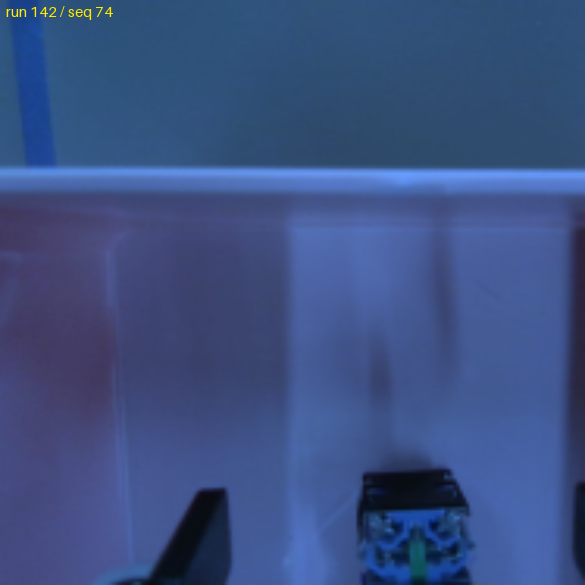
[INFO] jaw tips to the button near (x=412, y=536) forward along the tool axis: 1.2 cm.
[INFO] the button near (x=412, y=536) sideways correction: Right 0.6 cm.
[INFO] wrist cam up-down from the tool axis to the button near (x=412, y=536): Down 1.8 cm.
